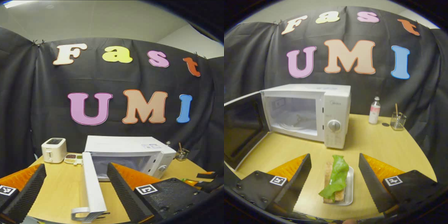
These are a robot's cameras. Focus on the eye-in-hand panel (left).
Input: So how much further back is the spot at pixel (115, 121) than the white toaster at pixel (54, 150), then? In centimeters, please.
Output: 23.7
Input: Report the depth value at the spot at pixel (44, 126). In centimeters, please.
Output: 73.5
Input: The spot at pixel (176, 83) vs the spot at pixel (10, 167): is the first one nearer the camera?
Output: nope
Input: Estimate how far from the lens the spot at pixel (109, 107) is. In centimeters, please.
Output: 79.0
